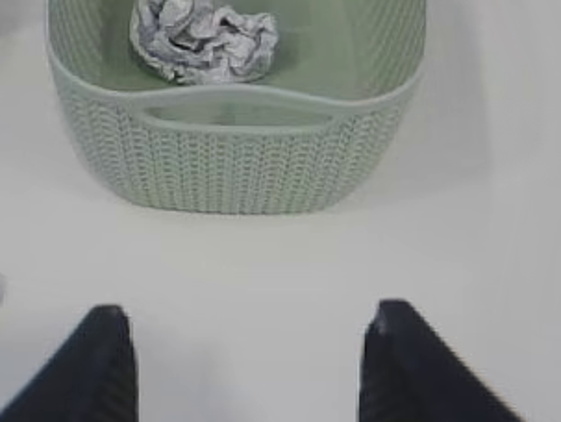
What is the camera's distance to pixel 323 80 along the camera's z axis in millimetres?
452

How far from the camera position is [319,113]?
328 millimetres

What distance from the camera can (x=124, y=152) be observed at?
35.7 centimetres

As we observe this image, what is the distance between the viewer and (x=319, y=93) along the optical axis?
447mm

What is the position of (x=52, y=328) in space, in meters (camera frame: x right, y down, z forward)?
(-0.092, 0.047, 0.371)

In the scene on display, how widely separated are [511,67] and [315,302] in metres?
0.176

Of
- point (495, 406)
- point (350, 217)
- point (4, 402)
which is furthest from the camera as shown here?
point (350, 217)

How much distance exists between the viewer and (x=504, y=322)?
0.384m

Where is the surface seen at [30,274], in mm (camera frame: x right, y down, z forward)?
(-105, 27, 384)

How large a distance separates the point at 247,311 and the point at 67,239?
8.5 centimetres

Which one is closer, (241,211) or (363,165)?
(363,165)

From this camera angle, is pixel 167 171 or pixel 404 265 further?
pixel 404 265

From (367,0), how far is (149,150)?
0.169 metres

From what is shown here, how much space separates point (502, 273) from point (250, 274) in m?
0.109

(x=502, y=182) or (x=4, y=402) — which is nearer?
(x=4, y=402)

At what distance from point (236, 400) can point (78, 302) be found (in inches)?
3.05

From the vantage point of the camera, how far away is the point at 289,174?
36.5 centimetres

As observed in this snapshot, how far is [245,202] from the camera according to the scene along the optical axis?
39.0 centimetres

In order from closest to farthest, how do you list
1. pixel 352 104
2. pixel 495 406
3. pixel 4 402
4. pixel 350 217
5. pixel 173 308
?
pixel 495 406, pixel 352 104, pixel 4 402, pixel 173 308, pixel 350 217

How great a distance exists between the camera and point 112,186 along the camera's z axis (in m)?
0.397

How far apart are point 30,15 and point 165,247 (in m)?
0.162

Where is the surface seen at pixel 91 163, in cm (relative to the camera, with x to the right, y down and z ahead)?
(-8.1, -2.0, 38.8)

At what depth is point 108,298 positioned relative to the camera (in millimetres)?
380
